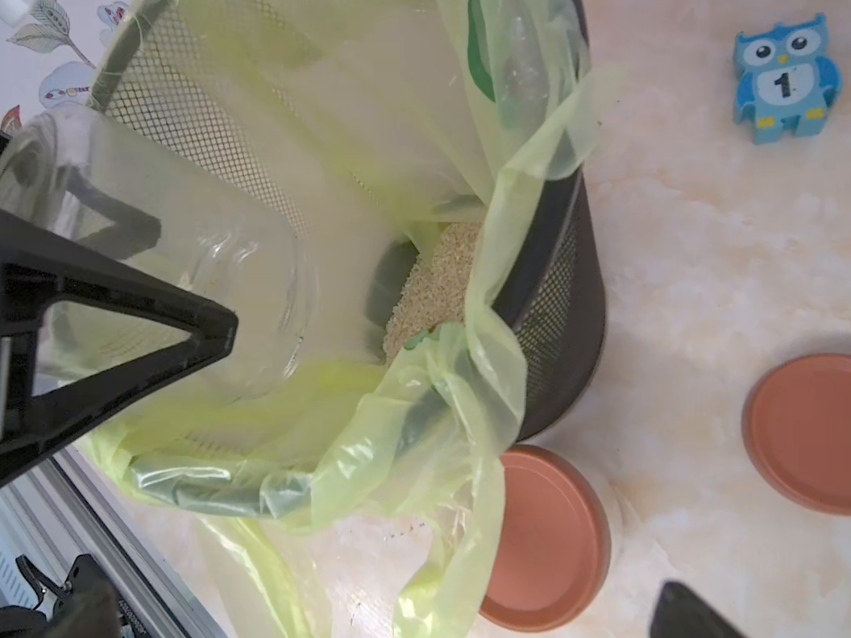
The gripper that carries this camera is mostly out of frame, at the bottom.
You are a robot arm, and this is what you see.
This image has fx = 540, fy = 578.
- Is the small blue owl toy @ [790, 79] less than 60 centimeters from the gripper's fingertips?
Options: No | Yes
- Yes
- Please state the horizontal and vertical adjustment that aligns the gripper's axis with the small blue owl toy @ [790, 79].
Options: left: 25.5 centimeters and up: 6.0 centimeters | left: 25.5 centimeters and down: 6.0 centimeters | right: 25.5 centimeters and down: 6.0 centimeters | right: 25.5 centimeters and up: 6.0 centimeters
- right: 25.5 centimeters and up: 6.0 centimeters
